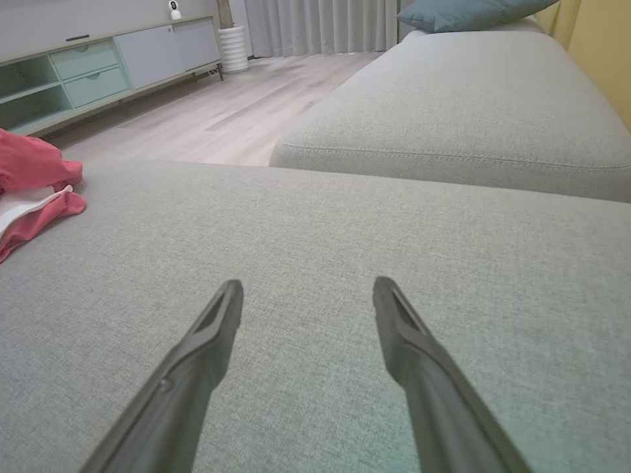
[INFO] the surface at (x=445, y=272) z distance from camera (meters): 0.20
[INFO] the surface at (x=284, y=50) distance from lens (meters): 3.75
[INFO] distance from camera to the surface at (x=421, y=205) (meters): 0.28
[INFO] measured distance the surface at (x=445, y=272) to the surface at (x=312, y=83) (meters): 2.59
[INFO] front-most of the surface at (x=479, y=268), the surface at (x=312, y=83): surface at (x=479, y=268)
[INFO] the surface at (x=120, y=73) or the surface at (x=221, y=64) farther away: surface at (x=221, y=64)
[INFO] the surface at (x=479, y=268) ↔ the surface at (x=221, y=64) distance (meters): 3.36
